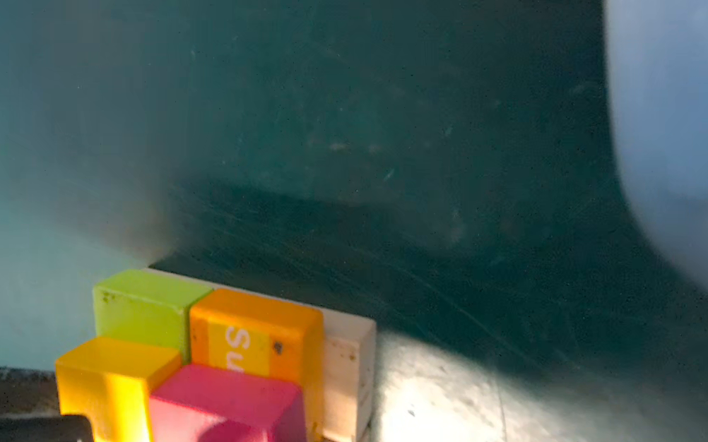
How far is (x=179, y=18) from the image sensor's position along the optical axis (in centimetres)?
12.1

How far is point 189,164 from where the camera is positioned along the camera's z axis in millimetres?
130

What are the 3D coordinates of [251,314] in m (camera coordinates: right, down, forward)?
(-0.023, 0.019, 0.103)

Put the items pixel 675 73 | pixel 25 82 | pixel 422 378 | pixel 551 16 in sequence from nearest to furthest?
pixel 675 73, pixel 551 16, pixel 422 378, pixel 25 82

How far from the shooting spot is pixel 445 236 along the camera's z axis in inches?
4.47

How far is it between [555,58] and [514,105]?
1.0 cm

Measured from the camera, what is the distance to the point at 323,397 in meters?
0.112

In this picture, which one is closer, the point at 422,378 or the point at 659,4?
the point at 659,4

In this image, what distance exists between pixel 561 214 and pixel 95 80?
129mm

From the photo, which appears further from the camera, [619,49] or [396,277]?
[396,277]

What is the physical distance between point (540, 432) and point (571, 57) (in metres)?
0.073

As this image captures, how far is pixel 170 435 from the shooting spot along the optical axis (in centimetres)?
9.1

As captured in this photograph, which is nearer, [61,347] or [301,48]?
[301,48]

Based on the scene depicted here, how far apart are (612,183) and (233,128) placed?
3.26 inches

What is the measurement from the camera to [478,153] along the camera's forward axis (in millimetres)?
108

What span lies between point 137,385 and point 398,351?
0.062m

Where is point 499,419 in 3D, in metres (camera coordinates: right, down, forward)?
(0.030, 0.041, 0.119)

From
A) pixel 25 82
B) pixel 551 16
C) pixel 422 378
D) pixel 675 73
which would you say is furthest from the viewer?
pixel 25 82

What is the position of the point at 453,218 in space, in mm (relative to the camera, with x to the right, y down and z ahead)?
(20, -1, 112)

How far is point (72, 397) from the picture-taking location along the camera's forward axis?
0.100 metres

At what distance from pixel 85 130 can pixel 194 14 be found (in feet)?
0.177

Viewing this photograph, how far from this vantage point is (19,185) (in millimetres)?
153

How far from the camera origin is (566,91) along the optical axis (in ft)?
0.333
